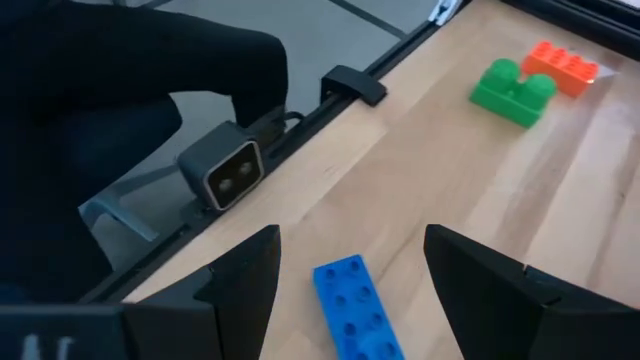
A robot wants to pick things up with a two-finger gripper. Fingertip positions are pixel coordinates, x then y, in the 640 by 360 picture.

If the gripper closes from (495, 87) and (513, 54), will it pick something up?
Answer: No

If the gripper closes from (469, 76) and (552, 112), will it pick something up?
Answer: Yes

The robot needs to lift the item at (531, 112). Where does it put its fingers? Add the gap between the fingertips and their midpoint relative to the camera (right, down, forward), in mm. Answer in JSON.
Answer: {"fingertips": [[474, 74], [548, 131]], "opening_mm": 87, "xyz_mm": [175, -75, 299]}

